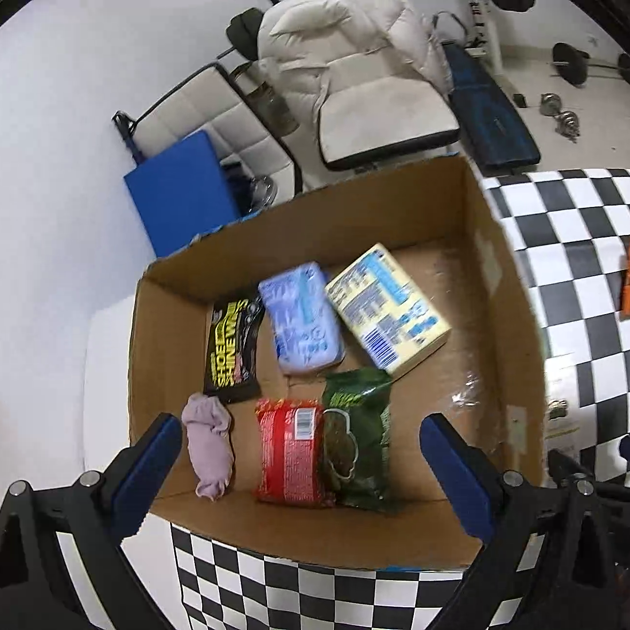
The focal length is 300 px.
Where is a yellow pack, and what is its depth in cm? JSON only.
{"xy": [387, 307], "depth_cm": 21.9}
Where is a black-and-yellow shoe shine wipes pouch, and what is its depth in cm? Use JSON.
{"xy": [232, 351], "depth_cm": 31.5}
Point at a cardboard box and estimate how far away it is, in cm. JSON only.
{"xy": [505, 310], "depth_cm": 16.9}
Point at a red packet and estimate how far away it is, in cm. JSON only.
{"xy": [291, 456], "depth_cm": 24.4}
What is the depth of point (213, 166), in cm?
71.6
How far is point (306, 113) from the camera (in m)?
0.902
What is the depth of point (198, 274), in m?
0.311
